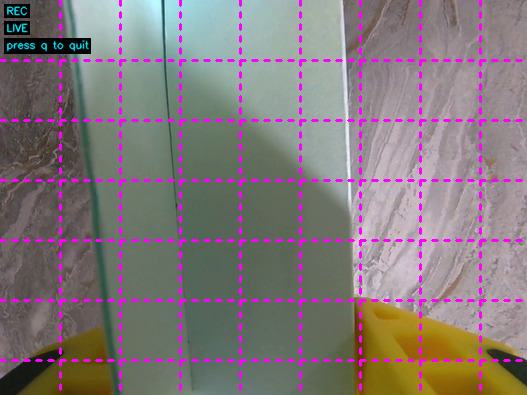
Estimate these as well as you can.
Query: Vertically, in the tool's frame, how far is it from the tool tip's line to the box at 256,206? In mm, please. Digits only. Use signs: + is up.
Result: +40
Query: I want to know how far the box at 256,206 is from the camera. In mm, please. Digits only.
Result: 69
